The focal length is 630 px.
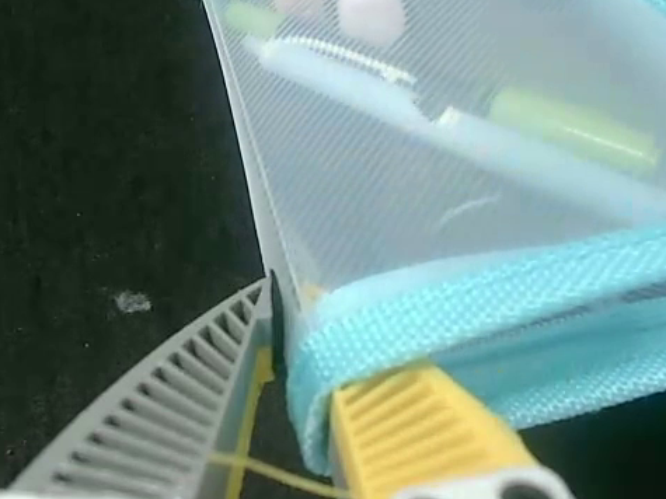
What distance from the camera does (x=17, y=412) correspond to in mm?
269

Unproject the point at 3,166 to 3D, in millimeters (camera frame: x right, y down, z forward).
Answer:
(-149, -38, 294)

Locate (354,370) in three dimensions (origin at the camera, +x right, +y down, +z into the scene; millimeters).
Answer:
(4, 20, 107)

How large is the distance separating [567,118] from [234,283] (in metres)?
0.146

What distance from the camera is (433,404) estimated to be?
0.099 metres

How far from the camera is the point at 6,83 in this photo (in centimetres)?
30.5

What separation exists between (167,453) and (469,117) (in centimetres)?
15.9

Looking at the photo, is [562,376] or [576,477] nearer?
[562,376]

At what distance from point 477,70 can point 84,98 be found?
7.18 inches

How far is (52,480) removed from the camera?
0.085 m

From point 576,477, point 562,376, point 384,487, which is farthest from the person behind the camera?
point 576,477

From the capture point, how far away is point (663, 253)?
11.5cm

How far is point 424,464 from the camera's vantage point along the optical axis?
0.290 ft

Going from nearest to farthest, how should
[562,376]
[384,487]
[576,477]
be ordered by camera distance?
[384,487] < [562,376] < [576,477]

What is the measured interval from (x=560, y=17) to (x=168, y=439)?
21.1 centimetres

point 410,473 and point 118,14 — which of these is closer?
point 410,473

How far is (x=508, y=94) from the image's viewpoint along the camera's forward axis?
215mm

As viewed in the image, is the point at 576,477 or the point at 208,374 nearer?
the point at 208,374

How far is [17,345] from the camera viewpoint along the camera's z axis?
10.78 inches

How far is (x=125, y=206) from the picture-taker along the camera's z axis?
28.1cm

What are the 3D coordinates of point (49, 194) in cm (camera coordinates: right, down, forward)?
(-12.5, -2.5, 28.7)

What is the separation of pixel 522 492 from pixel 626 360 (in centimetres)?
6.4
